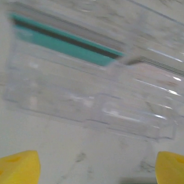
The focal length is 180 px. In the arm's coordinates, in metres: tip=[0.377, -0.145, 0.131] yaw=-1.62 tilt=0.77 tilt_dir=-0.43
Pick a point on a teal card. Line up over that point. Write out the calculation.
Teal card: at (55, 43)
Going straight down, the gripper lands at: (63, 147)
Gap right in the picture ~ -0.021 m
Gap up in the picture ~ 0.091 m
Picture right, in the arm's axes = (cos(yaw), sin(yaw)) = (cos(-1.62), sin(-1.62)) = (-0.049, -0.999)
Picture up, in the arm's axes = (-sin(yaw), cos(yaw)) = (0.999, -0.049)
Move = gap right * picture right + gap up * picture up = -0.021 * (-0.049, -0.999) + 0.091 * (0.999, -0.049) = (0.092, 0.017) m
Goal = tip + move = (0.377, -0.145) + (0.092, 0.017) = (0.469, -0.128) m
Distance to move = sqrt(0.092**2 + 0.017**2) = 0.094 m
Already lined up (within 0.02 m)? 0.094 >= 0.02, so no
